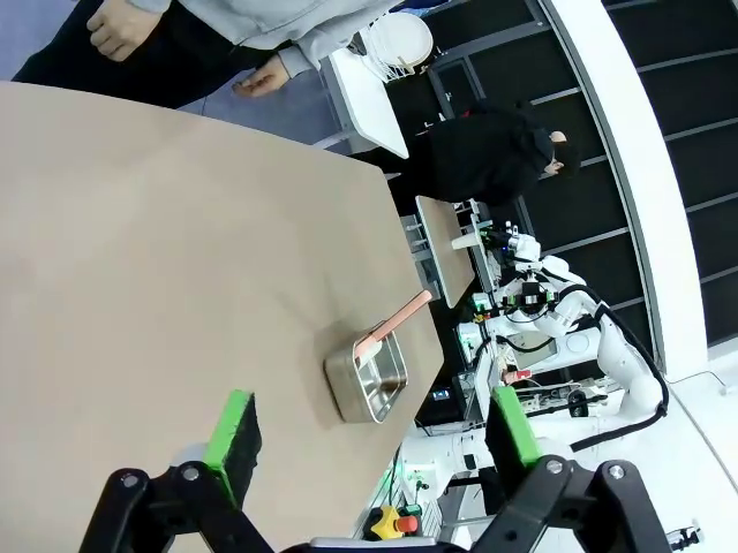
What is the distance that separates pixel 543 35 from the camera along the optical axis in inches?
153.83

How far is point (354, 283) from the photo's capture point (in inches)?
30.17

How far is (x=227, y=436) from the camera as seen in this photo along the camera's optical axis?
4.37 inches

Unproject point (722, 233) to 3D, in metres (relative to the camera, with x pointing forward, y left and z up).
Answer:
(3.236, -3.702, 0.518)

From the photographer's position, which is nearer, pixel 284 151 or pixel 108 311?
pixel 108 311

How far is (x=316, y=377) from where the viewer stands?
56.2 centimetres

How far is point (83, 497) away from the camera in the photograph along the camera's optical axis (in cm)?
22.4

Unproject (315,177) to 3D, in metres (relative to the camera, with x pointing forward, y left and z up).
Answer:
(0.735, 0.095, 0.189)

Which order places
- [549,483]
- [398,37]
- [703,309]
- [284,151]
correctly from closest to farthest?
1. [549,483]
2. [284,151]
3. [398,37]
4. [703,309]

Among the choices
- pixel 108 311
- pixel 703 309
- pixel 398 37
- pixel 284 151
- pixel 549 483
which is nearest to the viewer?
pixel 549 483

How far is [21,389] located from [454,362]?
6.535 ft

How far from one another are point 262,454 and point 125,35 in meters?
0.52

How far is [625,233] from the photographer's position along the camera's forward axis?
155.96 inches

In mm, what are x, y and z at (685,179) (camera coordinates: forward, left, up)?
(3336, -3256, 1065)

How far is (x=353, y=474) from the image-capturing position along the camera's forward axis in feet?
1.87

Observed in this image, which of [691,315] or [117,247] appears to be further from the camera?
[691,315]

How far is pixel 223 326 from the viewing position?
0.43 meters

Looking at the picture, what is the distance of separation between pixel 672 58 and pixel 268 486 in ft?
16.61

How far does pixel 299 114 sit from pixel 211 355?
2.58 m

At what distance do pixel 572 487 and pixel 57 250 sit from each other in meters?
0.35

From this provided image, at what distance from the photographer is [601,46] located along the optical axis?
347.2cm

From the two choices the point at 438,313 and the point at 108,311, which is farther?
the point at 438,313

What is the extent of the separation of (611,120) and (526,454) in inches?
180.43
